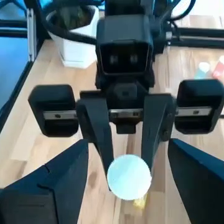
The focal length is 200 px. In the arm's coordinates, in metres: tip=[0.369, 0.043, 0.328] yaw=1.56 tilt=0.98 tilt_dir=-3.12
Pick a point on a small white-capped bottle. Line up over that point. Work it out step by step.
Small white-capped bottle: pixel (128, 176)
Going straight down, the gripper lands at: (130, 156)
Gap right in the picture ~ -0.002 m
Gap up in the picture ~ -0.011 m
Picture right, in the arm's axes = (cos(yaw), sin(yaw)) = (cos(1.56), sin(1.56)) = (0.011, 1.000)
Picture up, in the arm's axes = (-sin(yaw), cos(yaw)) = (-1.000, 0.011)
Move = gap right * picture right + gap up * picture up = -0.002 * (0.011, 1.000) + (-0.011) * (-1.000, 0.011) = (0.011, -0.002) m
Target = tip + move = (0.369, 0.043) + (0.011, -0.002) = (0.380, 0.041) m
Length of the move = sqrt(0.011**2 + (-0.002)**2) = 0.011 m
Lined up before the move (within 0.02 m)? 0.011 < 0.02, so yes
